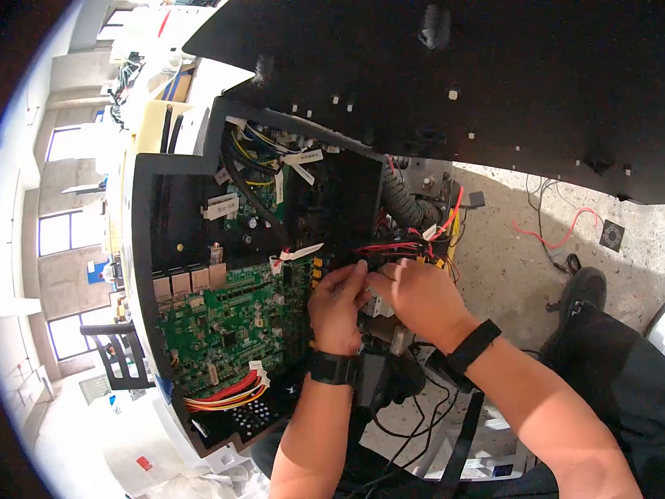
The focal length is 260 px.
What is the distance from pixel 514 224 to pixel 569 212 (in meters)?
0.142

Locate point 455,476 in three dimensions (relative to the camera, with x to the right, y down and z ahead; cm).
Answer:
(18.4, 38.0, 26.3)

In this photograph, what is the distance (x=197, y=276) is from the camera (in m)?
0.175

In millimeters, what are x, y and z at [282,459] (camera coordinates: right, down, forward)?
(-74, 250, 231)

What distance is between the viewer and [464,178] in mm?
529

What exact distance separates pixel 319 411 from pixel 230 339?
0.126 metres

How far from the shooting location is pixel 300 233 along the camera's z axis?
32.3cm

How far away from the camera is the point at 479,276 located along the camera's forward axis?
532 millimetres

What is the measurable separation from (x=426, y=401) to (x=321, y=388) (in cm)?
56.5

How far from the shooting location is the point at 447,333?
0.244 metres

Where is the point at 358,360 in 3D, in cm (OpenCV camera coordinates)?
(2.7, 12.3, 26.6)

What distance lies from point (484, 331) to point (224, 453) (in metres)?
1.036

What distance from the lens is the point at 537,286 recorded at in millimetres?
434

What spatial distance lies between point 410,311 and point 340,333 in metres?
0.086

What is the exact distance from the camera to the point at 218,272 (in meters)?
0.192

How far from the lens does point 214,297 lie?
207 millimetres

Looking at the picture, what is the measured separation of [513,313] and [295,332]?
0.490 m

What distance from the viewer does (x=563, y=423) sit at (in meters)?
0.114
